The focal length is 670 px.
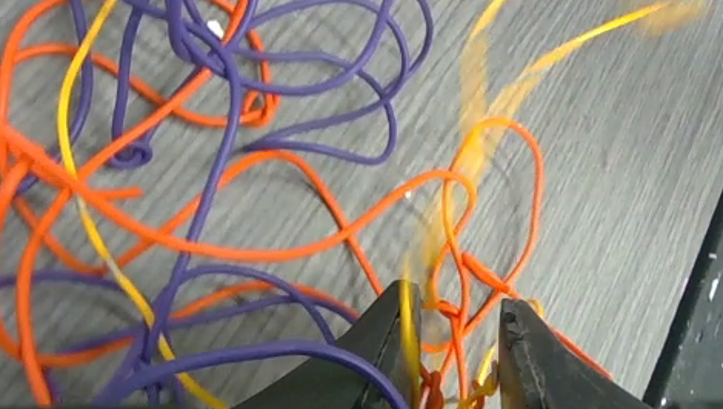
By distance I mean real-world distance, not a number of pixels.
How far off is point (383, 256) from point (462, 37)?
7.1cm

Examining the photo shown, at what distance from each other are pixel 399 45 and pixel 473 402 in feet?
0.334

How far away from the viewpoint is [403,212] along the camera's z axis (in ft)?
0.600

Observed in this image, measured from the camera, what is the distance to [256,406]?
8.3 centimetres

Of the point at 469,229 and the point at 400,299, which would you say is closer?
the point at 400,299

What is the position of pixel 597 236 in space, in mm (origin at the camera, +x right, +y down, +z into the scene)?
(83, 11, 225)

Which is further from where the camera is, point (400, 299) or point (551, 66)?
point (551, 66)

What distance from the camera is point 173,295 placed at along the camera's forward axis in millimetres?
145

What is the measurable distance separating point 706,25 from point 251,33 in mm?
212

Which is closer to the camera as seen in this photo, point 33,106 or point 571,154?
point 33,106

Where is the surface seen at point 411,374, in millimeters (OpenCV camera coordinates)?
(9, 29, 112)

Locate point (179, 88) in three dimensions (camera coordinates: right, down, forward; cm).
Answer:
(-3.8, -2.5, 15.1)

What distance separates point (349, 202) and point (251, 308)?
0.120ft

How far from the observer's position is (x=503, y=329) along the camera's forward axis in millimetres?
114

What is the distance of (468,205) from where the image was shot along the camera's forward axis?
194 millimetres

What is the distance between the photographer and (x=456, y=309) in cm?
18.8

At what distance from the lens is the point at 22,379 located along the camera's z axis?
0.135 meters

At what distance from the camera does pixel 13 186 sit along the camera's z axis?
133mm

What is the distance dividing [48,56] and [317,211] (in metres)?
0.065

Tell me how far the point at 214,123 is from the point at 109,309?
0.149 ft

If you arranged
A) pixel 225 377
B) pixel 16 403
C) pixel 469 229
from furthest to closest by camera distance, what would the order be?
pixel 469 229 > pixel 225 377 > pixel 16 403

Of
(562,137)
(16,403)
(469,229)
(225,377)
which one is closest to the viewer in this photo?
(16,403)

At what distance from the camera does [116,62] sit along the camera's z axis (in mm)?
148
